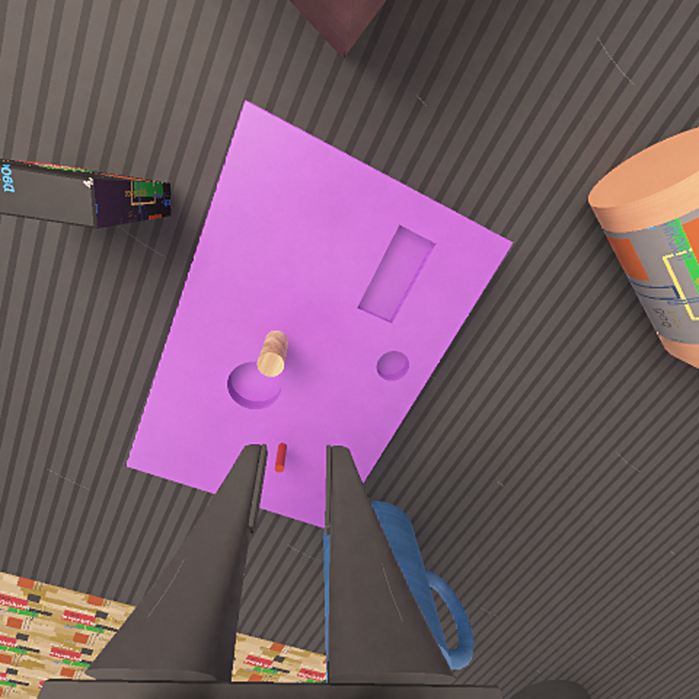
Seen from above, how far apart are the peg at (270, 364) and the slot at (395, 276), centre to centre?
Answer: Roughly 7 centimeters.
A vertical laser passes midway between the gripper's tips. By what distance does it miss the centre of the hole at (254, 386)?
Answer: Roughly 3 centimeters.
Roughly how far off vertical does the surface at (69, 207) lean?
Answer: Roughly 90°.
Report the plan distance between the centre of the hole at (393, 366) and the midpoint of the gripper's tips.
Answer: Roughly 5 centimeters.
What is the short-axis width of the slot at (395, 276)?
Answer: Roughly 2 centimeters.
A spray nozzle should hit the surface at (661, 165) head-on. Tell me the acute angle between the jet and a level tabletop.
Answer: Roughly 0°.
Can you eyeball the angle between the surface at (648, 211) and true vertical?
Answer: Roughly 41°.
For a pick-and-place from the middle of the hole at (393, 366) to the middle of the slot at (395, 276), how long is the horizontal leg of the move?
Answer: Roughly 5 centimeters.
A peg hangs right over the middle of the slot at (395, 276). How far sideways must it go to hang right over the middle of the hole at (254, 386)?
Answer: Roughly 9 centimeters.
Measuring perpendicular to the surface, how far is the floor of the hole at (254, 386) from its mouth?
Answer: Roughly 1 centimeter.
